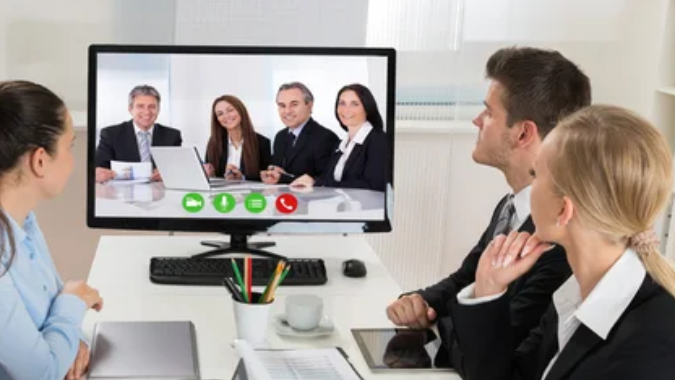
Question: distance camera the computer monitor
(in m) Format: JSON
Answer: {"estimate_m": 3.33}

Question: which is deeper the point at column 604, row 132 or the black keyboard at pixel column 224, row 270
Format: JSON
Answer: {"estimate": "black keyboard at pixel column 224, row 270"}

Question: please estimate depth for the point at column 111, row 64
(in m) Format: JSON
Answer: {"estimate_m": 3.32}

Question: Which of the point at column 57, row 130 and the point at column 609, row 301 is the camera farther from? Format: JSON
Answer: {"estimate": "point at column 57, row 130"}

